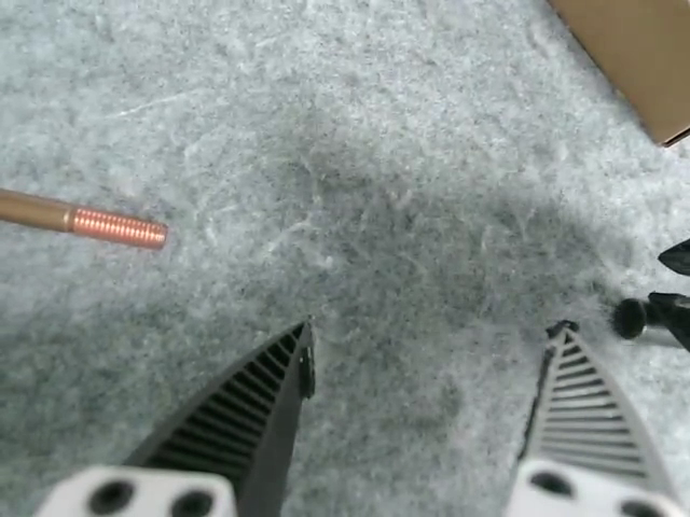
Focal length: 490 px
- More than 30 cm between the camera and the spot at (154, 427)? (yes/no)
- no
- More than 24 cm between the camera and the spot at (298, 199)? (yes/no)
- no
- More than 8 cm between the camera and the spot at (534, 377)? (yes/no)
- yes
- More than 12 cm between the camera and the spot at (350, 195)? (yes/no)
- yes
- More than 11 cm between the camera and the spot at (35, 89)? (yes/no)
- yes
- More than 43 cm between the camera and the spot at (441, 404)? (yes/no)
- no
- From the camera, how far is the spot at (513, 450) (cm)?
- The scene depth at the spot at (513, 450) is 18.0 cm.
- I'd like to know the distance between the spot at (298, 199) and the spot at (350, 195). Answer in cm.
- A string stretched from the spot at (298, 199) to the spot at (350, 195) would measure 2.2 cm.
